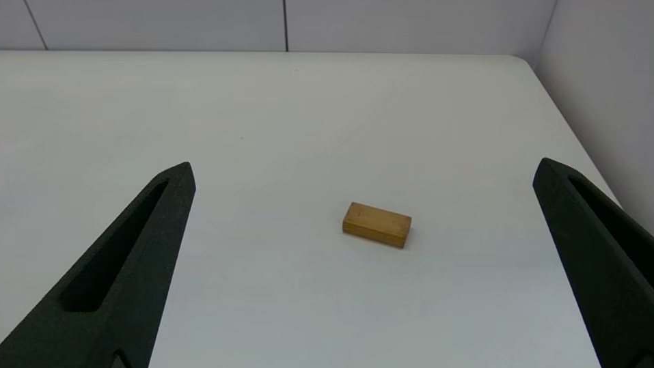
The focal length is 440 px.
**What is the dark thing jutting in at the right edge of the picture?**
It looks like one of the gripper's fingers, dark and tapered with a slot in it.

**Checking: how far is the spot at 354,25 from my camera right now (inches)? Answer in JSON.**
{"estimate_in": 25}

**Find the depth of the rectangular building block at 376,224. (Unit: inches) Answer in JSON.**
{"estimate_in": 15}

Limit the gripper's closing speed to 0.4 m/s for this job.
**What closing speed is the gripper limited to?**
The gripper's closing speed is limited to 0.4 m/s.

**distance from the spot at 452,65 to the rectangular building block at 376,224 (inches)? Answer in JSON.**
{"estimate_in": 14}

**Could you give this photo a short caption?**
A small wooden block rests on a white table between two dark gripper fingers.

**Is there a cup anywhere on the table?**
No, there isn't.

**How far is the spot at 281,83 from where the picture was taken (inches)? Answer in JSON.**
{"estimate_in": 24}

